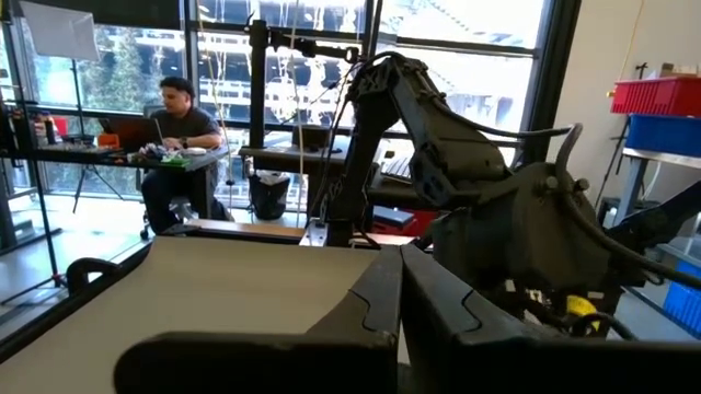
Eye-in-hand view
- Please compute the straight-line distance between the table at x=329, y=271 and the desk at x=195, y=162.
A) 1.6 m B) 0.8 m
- A)
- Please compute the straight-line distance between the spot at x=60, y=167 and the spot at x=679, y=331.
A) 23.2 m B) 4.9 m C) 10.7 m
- B)
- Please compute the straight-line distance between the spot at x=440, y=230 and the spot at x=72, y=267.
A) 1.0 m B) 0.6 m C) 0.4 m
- B)
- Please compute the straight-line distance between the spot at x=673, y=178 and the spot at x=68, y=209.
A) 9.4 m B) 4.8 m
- B)
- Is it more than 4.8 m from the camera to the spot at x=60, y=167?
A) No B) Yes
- A)
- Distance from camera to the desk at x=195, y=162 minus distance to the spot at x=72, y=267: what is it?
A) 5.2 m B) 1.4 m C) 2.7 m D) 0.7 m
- B)
